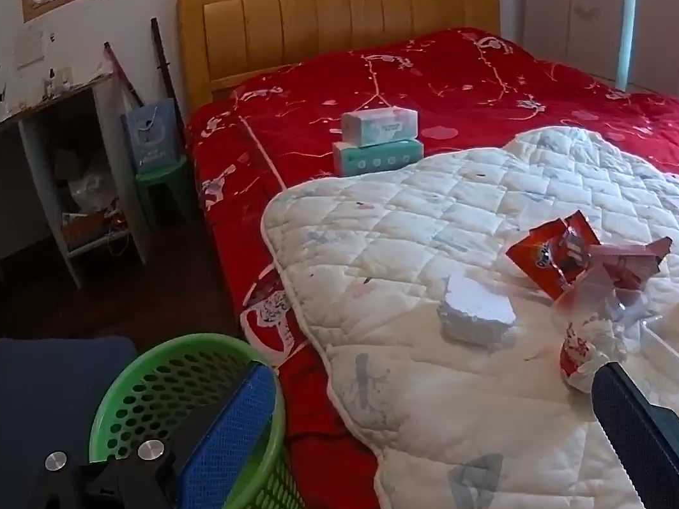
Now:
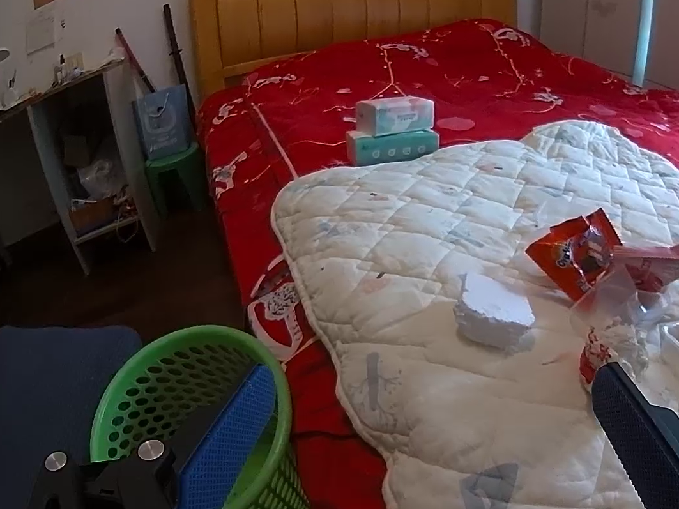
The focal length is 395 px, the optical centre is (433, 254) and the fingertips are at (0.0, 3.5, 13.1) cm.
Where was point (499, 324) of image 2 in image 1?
[482, 323]
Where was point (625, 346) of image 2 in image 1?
[602, 340]
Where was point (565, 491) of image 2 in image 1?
[550, 479]
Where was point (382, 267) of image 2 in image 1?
[369, 272]
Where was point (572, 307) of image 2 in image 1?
[552, 305]
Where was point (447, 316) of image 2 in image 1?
[431, 316]
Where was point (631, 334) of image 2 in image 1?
[608, 328]
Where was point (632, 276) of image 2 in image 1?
[610, 274]
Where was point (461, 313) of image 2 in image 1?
[444, 313]
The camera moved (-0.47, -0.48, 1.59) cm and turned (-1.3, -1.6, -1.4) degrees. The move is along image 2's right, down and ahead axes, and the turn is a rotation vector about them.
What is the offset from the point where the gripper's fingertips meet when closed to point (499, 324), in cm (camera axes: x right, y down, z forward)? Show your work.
Match in image 1: (482, 323)
Lens distortion: small
Without the rotation = (482, 323) rotated by (1.3, 1.6, 1.4) degrees = (491, 315)
Shift in y = 315 - 324 = -9 px, too small to triangulate
Depth by eye: about 29.7 cm
Right of the camera: about 5.1 cm
Down from the camera: about 5.4 cm
Offset = (right, down, depth) - fingertips = (5.1, 5.4, 29.7) - (0.0, 3.5, 13.1) = (5.1, 1.9, 16.6) cm
Would the fingertips close on that exact spot? no
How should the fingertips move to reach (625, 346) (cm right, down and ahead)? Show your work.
Match in image 1: (602, 340)
Lens distortion: too large to triangulate
Depth by eye: about 25.2 cm
Right of the camera: about 13.6 cm
Down from the camera: about 6.5 cm
Offset = (right, down, depth) - fingertips = (13.6, 6.5, 25.2) - (0.0, 3.5, 13.1) = (13.6, 3.0, 12.1) cm
Would the fingertips close on that exact spot? no
